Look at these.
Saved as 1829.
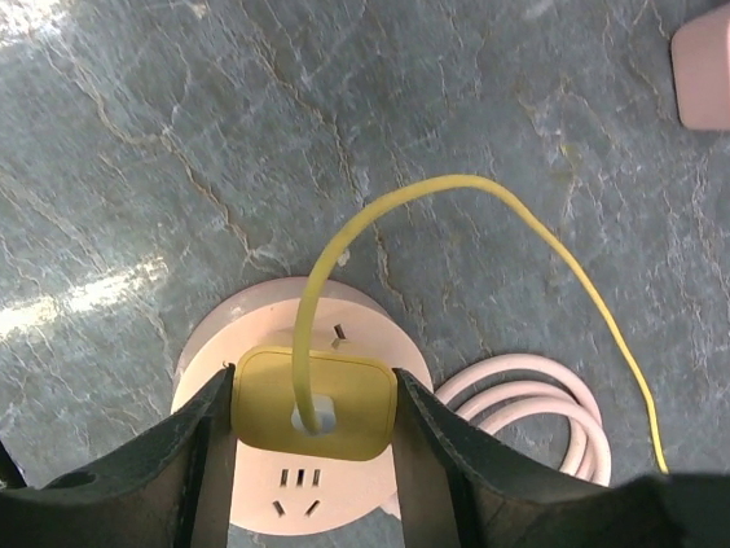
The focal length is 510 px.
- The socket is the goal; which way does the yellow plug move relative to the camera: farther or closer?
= farther
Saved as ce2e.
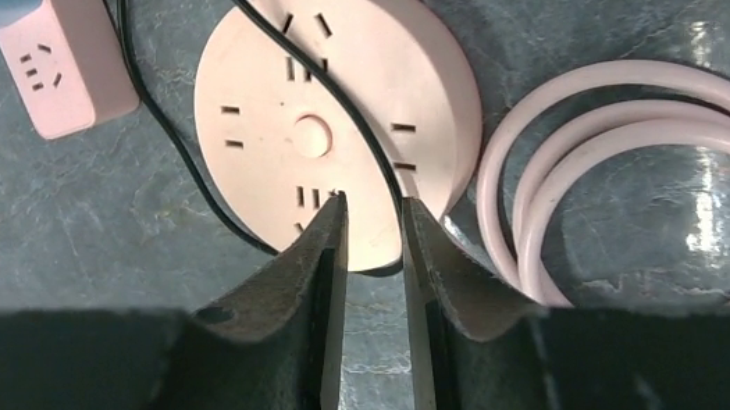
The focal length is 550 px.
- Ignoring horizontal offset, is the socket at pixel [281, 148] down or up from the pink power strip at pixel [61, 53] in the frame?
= down
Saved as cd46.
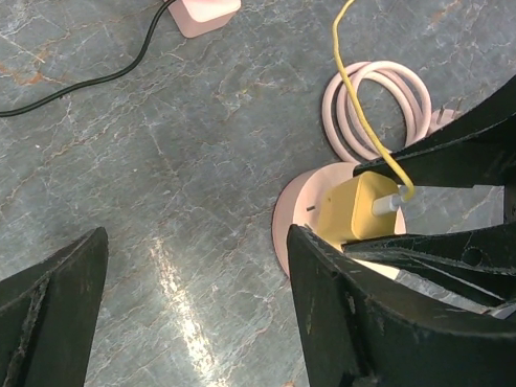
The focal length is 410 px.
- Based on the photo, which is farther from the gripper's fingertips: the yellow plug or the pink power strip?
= pink power strip
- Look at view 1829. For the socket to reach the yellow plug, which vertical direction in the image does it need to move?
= up
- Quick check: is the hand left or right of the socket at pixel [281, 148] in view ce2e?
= right
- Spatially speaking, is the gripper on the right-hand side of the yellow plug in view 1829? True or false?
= False
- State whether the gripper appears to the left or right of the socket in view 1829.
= right
